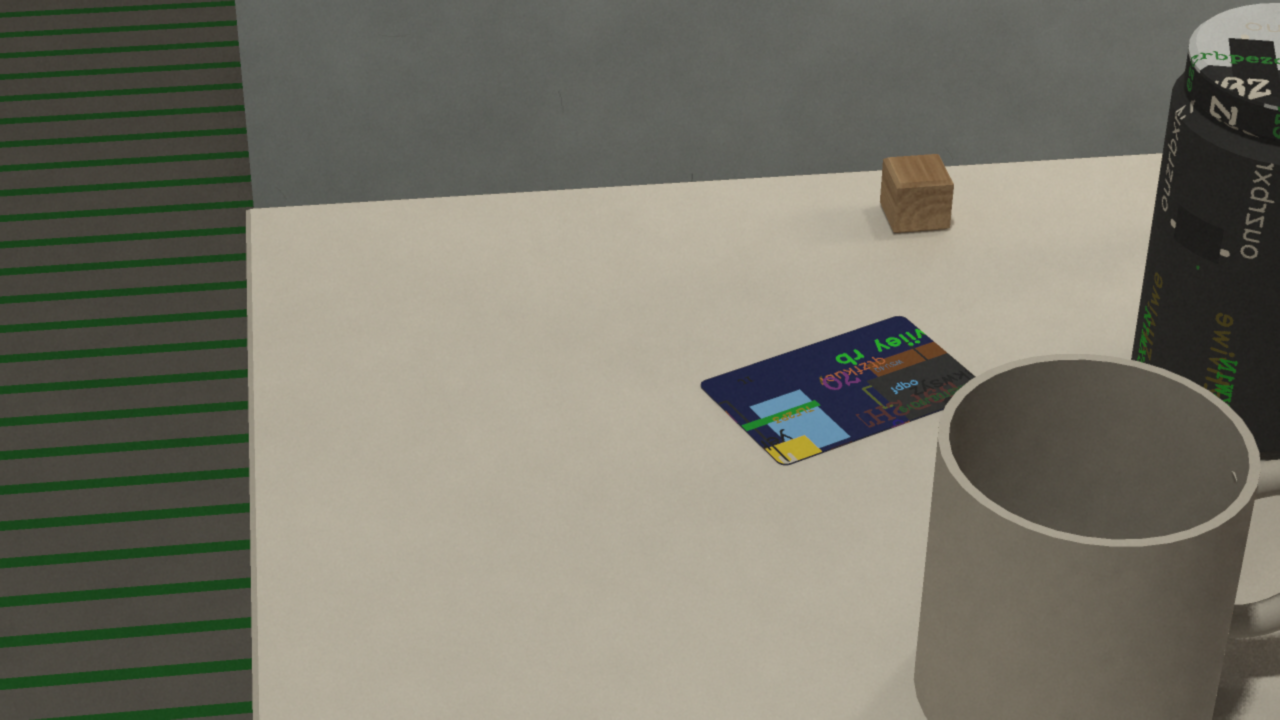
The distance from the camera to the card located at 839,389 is eighty-six centimetres.
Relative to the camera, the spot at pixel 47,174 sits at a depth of two hundred forty-two centimetres.
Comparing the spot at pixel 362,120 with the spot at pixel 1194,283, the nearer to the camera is the spot at pixel 1194,283.
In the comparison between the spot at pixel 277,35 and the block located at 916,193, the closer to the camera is the block located at 916,193.
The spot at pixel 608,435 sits eighty-four centimetres from the camera.
